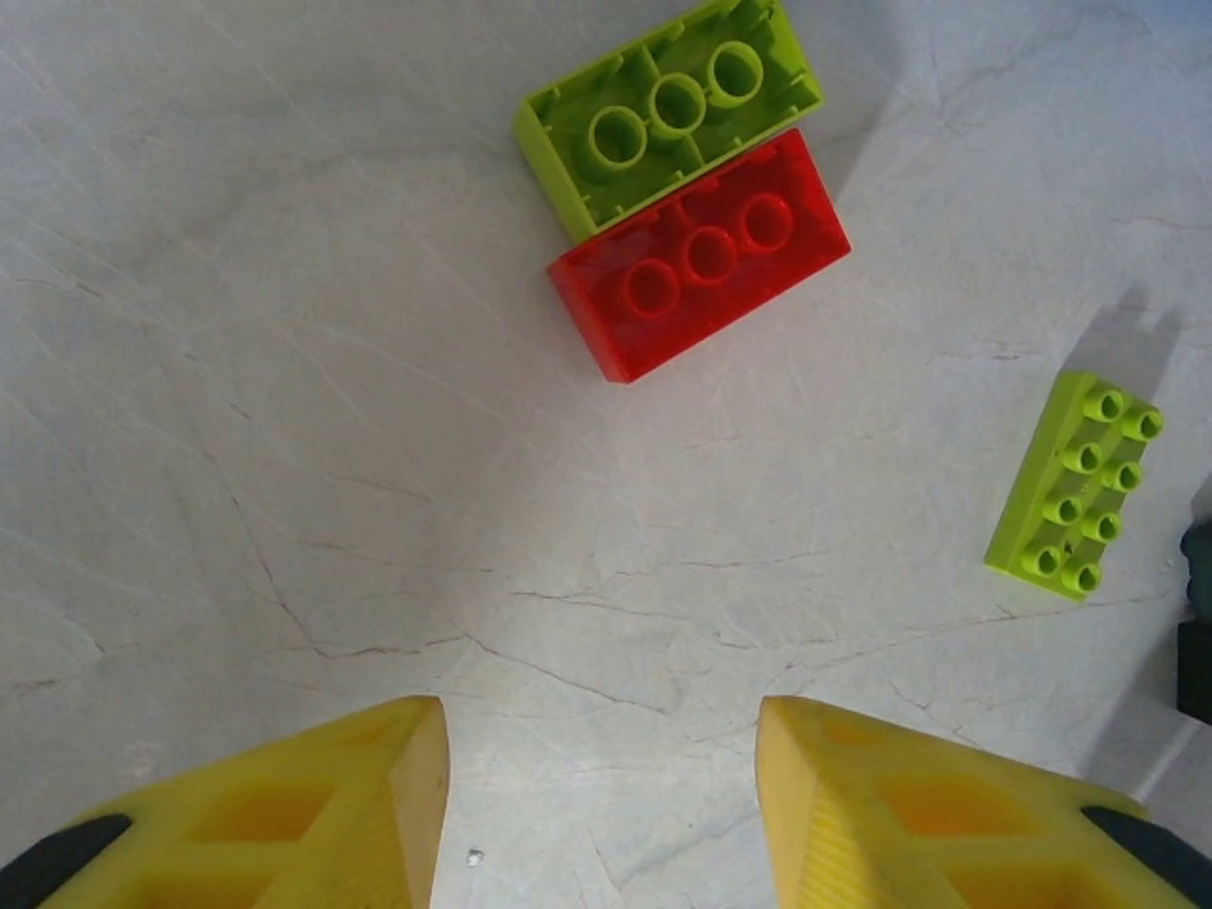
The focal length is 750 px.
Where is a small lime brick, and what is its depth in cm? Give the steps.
Position in the image: (1076, 485)
Endpoints: (1036, 584), (1115, 387)
Size in the image = sqrt((1115 - 1036)^2 + (584 - 387)^2) = 212 px
Actual size ≈ 6.1 cm
Depth = focal length * actual size / size in the image = 750 * 6.1 / 212 = 21.6 cm
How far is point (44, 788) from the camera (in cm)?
16.8
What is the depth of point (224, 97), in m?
0.16
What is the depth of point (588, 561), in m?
0.19
